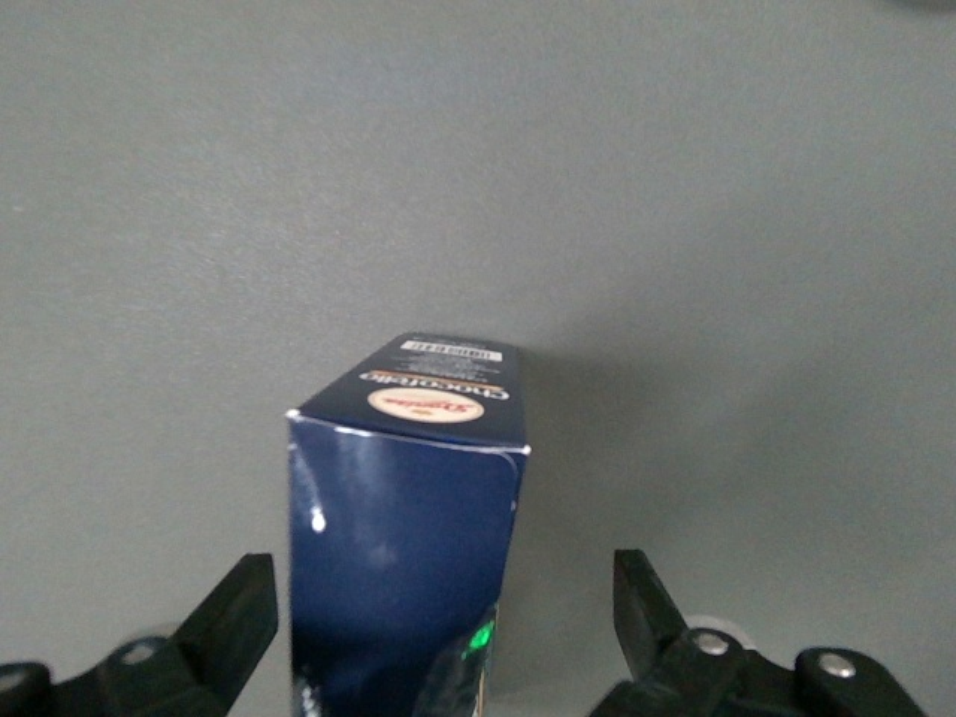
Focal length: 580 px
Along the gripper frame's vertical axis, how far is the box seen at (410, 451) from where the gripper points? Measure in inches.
1.9 inches up

